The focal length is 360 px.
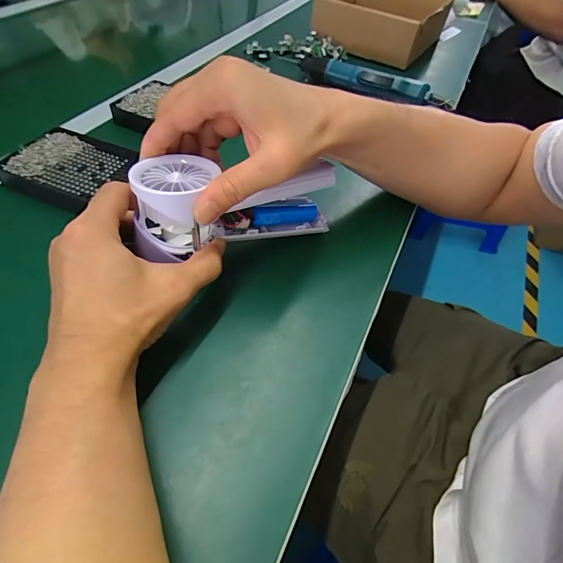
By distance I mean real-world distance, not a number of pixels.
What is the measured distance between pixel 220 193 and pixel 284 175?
4.3 centimetres

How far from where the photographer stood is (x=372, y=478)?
35.4 cm

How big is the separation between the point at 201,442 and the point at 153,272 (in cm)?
11.2

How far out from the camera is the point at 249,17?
1.524 m

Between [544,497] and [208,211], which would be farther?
[544,497]

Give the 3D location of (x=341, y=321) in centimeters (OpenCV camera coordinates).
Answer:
(4.8, 3.3, 29.4)

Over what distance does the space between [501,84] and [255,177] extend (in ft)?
3.988

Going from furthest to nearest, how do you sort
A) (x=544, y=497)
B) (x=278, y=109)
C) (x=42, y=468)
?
(x=544, y=497) → (x=278, y=109) → (x=42, y=468)

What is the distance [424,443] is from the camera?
14.96 inches

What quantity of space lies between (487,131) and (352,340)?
24.8 centimetres

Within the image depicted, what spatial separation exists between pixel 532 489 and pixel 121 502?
27.9 centimetres

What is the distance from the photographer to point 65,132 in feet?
1.266

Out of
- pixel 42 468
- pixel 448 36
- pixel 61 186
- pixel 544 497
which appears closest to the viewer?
pixel 42 468

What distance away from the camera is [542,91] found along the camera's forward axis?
1.051 meters

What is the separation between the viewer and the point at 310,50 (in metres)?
0.604

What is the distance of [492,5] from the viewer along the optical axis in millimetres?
926

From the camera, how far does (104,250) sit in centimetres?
21.0

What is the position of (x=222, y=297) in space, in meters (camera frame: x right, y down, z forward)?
(-0.049, 0.013, 0.290)

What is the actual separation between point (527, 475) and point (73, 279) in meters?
0.342

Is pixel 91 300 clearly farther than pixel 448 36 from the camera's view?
No

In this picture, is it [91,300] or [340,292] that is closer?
[91,300]

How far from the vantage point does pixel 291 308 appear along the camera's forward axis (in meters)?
0.302

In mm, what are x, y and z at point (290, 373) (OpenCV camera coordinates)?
(6, 67, 264)
